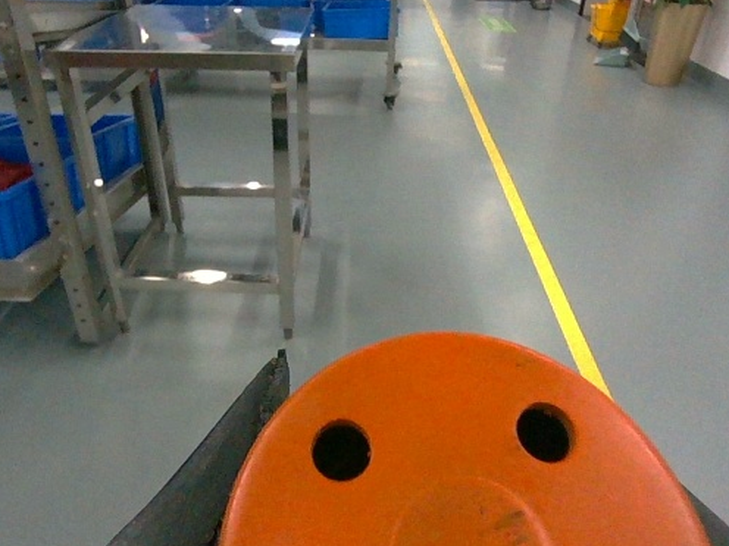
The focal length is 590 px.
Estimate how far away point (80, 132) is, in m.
1.369
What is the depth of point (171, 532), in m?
0.071
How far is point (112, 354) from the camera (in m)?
1.615
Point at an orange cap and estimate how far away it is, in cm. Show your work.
Position in the image: (468, 468)
Endpoints: (247, 457), (662, 457)
Span in pixels = 662 - 247 = 415 px
Physical span ≈ 5.3 cm
Depth = focal length · physical span / span in pixels = 590 · 5.3 / 415 = 7.5 cm
